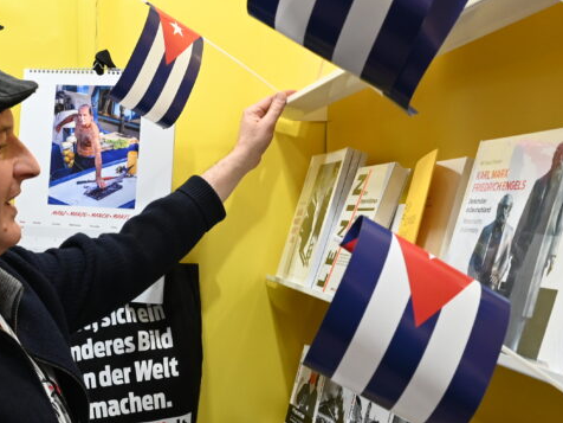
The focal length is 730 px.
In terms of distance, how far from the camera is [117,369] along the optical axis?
2.06 m

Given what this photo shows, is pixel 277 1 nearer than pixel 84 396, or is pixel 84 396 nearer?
pixel 277 1

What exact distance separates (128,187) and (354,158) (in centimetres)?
66

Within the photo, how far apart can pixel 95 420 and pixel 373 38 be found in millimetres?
1525

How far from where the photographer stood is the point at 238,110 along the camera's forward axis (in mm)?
2233

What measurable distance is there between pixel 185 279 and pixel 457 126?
35.1 inches

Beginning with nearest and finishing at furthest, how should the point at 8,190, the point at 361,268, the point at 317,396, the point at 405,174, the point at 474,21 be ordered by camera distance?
the point at 361,268 < the point at 8,190 < the point at 474,21 < the point at 405,174 < the point at 317,396

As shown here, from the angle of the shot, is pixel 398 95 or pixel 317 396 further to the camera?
pixel 317 396

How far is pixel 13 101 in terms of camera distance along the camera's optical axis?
1115 millimetres

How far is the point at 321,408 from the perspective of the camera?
200cm

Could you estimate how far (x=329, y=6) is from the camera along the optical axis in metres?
0.89

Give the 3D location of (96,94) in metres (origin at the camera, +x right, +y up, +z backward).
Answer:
(-0.54, 0.34, -2.09)

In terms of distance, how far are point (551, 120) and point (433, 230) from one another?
0.96ft

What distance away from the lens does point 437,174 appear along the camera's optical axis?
5.19 ft

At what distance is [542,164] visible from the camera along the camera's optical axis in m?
1.19

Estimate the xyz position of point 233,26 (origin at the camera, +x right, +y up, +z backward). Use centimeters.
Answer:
(-15, 55, -223)

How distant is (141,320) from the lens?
2.10 m

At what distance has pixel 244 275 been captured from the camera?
2248 millimetres

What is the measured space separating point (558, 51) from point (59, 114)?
4.29 feet

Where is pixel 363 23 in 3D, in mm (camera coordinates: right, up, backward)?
(89, 212, -880)

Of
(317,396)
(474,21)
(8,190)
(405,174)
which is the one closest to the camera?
(8,190)

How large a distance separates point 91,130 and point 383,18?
1407 mm

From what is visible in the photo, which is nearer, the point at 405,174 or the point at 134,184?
the point at 405,174
